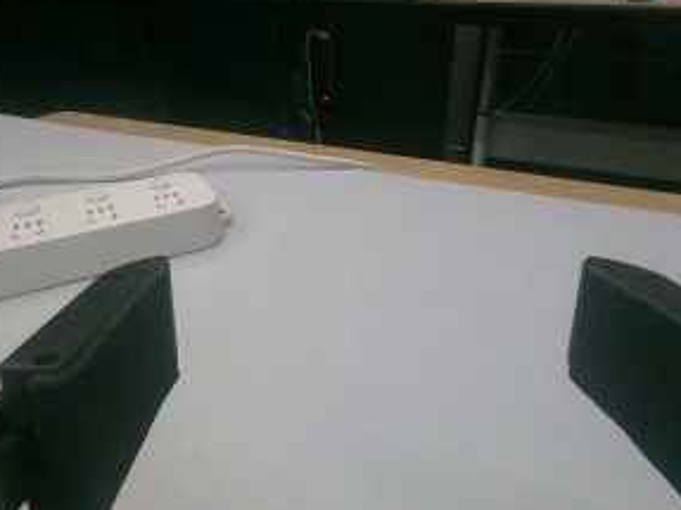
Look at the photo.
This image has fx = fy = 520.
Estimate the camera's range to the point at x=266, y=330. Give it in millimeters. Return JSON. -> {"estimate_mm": 268}
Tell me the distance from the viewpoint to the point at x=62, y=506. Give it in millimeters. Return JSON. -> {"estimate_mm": 64}
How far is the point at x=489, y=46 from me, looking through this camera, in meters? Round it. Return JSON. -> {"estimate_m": 1.60}
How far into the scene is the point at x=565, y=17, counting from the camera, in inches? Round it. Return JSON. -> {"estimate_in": 40}
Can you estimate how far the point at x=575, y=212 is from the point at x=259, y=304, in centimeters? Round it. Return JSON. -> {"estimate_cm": 25}
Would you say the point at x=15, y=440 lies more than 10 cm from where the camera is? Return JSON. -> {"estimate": false}
